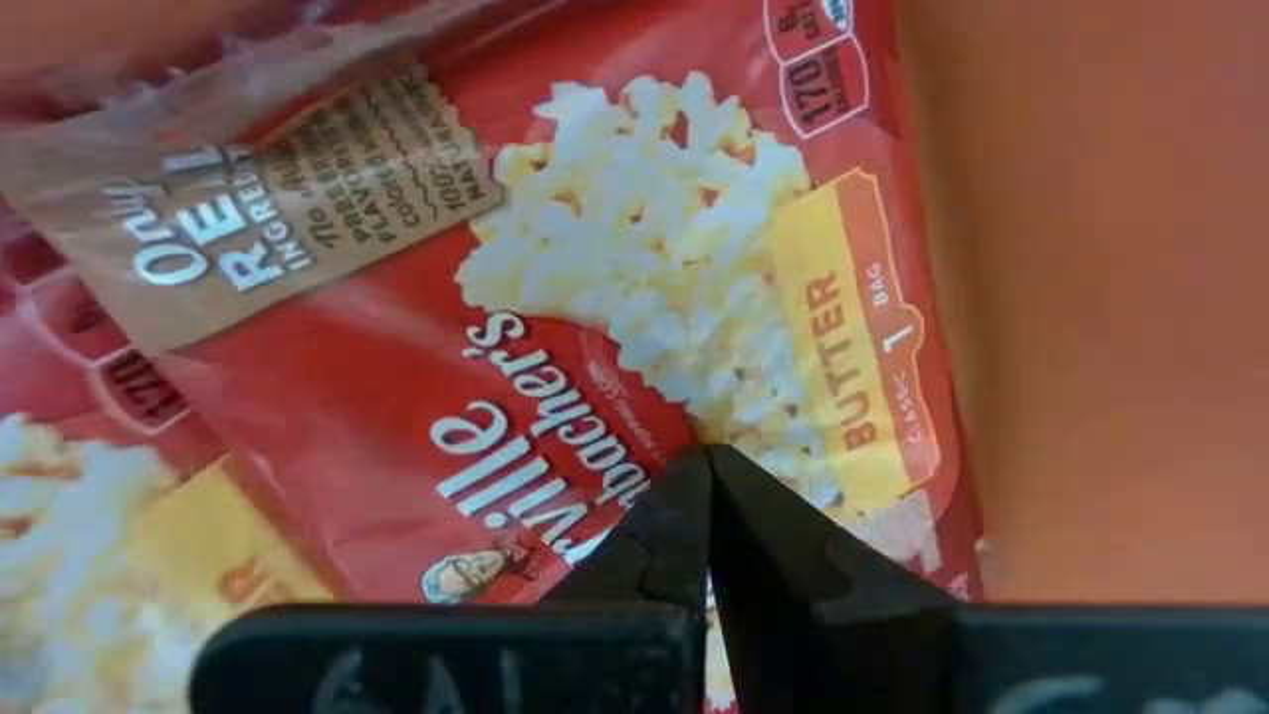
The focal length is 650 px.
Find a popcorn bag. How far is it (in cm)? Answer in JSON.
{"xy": [490, 264], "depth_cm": 8.7}
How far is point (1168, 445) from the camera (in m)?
0.113
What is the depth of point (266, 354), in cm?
8.6
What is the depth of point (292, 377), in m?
0.087
